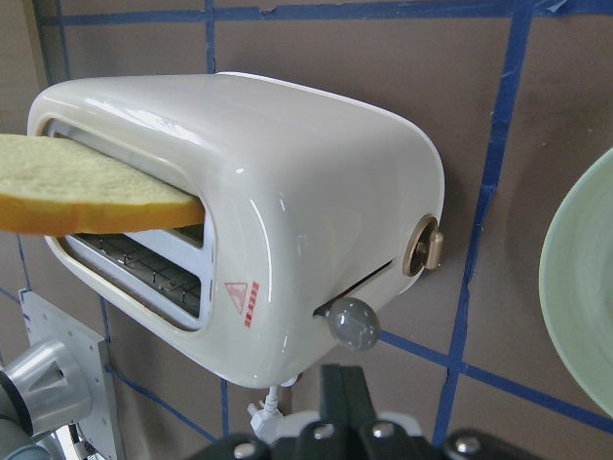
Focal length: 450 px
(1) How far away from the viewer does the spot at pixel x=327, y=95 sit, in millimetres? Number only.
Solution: 319
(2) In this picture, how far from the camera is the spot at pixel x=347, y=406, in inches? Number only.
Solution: 5.0
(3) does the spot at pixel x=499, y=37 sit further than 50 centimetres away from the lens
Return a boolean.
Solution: false
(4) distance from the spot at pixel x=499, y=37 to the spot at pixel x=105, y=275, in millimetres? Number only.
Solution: 270
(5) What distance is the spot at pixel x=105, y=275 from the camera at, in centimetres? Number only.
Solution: 27.6
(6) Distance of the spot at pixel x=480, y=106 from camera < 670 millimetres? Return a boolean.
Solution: true
